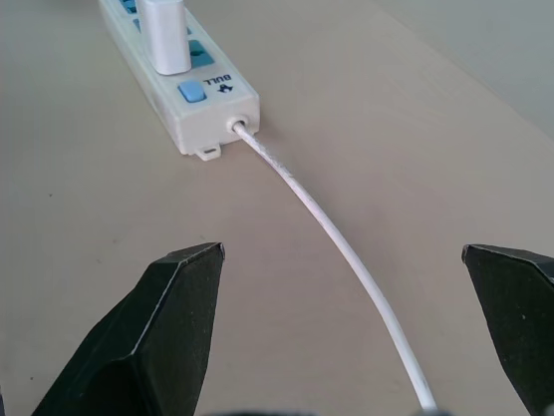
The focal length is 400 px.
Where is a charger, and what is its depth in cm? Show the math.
Pixel: (160, 26)
Edges: (142, 29), (186, 20)
Size in the image = √((186 − 142)² + (29 − 20)²) = 45 px
Actual size ≈ 2.8 cm
Distance from the camera = focal length × actual size / size in the image = 400 × 2.8 / 45 = 24.9 cm
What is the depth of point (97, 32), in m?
0.343
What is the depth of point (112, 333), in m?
0.061
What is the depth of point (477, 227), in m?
0.279
